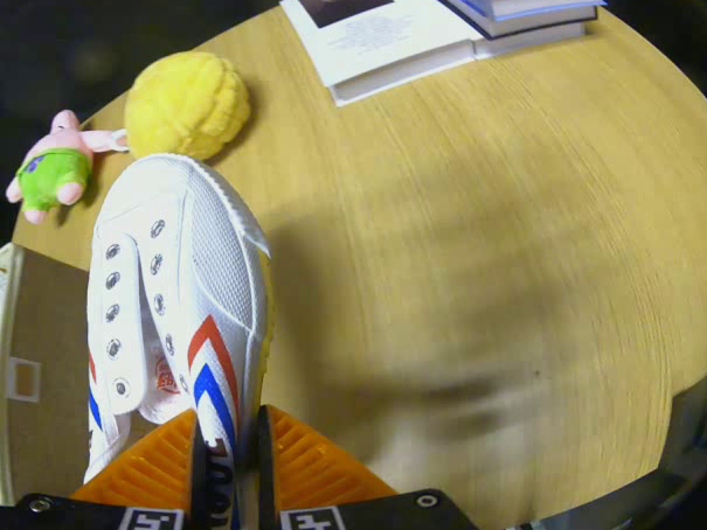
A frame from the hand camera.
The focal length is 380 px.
### What's the length of the vector from the white-covered book at (376, 30) to the pale wooden tabletop at (529, 204)? No need to be exact. Reply in plain English.
Looks like 280 mm.

### Find the real distance, not the image one, between the fluffy yellow ball-shaped plush at (186, 104) and the spot at pixel (385, 405). No need to be exact. Reply in plain English.
That's roughly 376 mm.

### In the actual world, the spot at pixel (380, 487) is how far from the spot at pixel (293, 243)? No need to be exact. Reply in plain English.
287 mm or so.

### The white-covered book at (376, 30) — depth? No need to be exact. Reply in plain English.
It's roughly 369 mm from the lens.

### Work out how far the pale wooden tabletop at (529, 204) is from the camera's viewpoint. No need to be exact. Reply in plain English.
Estimated at 293 mm.

### Can you estimate how far the spot at pixel (138, 128) is from the spot at pixel (333, 235)? No need to be exact. Reply in plain English.
My estimate is 256 mm.

